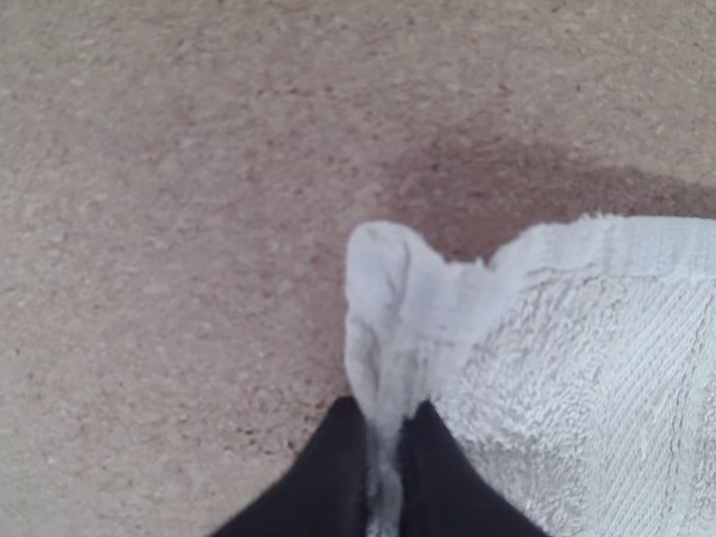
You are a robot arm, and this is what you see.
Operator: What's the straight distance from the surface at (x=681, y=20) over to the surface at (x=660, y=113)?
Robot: 0.018 meters
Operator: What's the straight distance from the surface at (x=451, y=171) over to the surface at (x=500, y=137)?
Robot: 0.009 meters
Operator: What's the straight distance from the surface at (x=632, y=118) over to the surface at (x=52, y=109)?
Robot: 0.097 meters
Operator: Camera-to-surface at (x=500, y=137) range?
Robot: 0.091 meters
